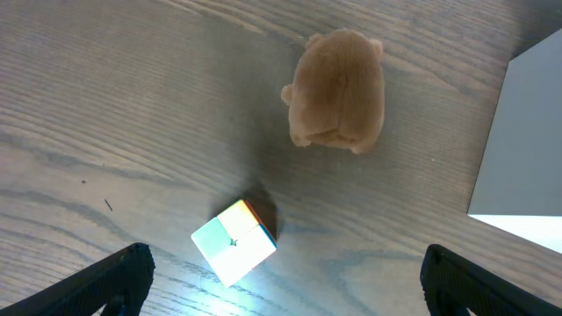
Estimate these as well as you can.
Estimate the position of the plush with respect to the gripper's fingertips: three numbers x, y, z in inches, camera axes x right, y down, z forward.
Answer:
[1.6, -3.2, 5.1]
